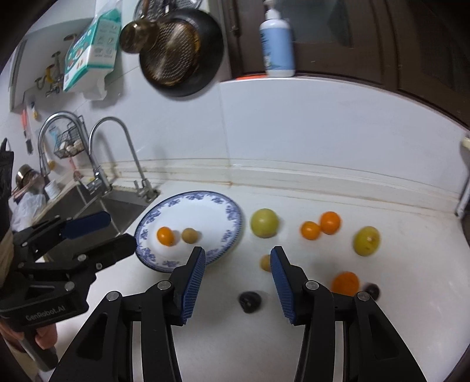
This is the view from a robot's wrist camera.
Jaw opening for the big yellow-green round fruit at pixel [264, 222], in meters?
Roughly 0.050 meters.
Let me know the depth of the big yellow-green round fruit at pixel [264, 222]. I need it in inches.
Roughly 11.2 inches.
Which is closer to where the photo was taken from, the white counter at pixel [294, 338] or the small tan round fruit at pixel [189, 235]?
The white counter.
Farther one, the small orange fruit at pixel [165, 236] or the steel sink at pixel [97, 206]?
The steel sink.
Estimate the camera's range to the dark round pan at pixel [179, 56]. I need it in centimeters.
Roughly 25.9 centimeters.
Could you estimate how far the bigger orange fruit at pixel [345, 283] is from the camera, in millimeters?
Roughly 182 millimeters.
